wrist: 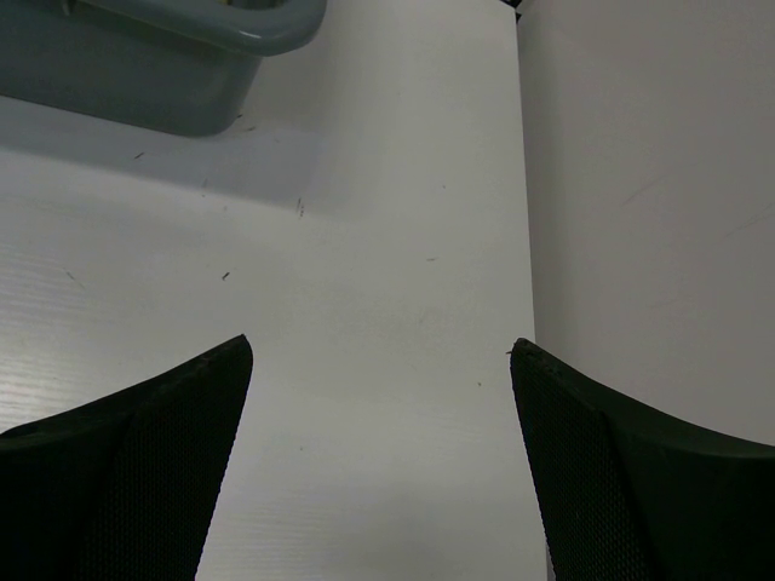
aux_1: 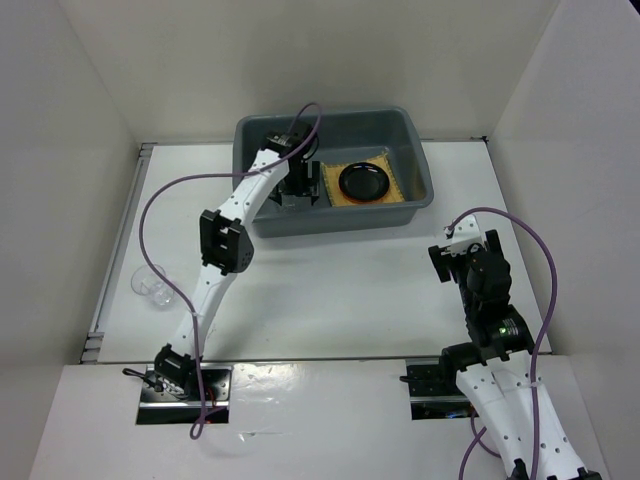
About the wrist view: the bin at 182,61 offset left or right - Left 118 mm.
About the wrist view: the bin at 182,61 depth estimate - 266 mm.
